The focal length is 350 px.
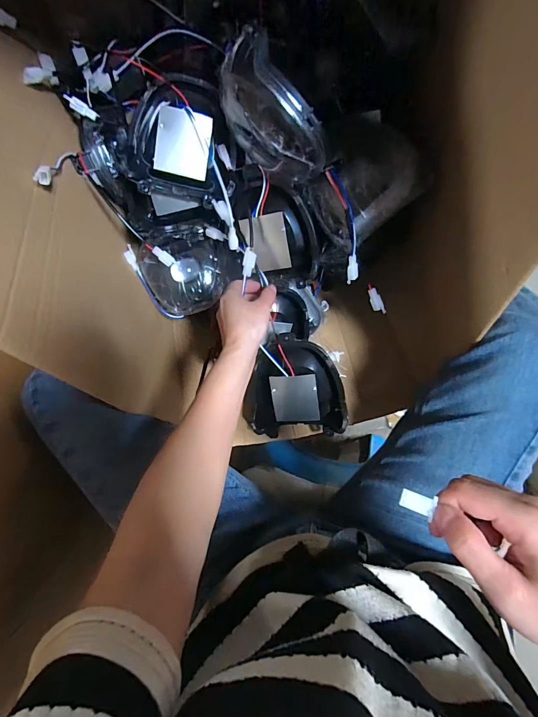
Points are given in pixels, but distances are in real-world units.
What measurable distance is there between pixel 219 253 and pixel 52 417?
310 mm

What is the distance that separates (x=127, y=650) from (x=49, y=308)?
0.870 ft

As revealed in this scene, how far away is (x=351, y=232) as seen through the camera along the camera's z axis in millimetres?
428

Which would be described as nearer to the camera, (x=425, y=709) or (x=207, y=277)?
(x=425, y=709)

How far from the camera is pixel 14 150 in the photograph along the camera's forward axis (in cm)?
34.2

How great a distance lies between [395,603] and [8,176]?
481 mm

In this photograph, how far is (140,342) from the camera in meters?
0.46

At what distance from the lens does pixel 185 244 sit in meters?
0.52

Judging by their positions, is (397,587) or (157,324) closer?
(397,587)

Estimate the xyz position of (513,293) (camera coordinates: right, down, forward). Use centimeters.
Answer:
(20.9, -5.5, 30.0)

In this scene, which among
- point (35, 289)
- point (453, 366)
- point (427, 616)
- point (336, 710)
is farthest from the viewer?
point (453, 366)

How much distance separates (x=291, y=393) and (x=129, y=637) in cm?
32.9

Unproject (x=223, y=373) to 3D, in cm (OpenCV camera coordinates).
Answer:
(-4.3, 1.4, 33.4)

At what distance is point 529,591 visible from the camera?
170mm

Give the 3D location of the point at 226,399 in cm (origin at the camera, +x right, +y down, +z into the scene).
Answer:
(-3.9, 3.8, 32.5)

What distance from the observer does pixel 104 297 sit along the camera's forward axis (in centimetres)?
41.1

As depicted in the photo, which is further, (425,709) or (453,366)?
(453,366)

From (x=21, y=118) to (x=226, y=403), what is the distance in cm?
37.0

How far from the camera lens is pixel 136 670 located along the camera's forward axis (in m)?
0.18

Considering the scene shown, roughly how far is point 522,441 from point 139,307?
474 millimetres

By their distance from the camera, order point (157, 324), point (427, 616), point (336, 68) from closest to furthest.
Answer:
point (427, 616) → point (336, 68) → point (157, 324)

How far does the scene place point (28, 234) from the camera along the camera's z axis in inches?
12.83

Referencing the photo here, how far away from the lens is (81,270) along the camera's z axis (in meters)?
0.39
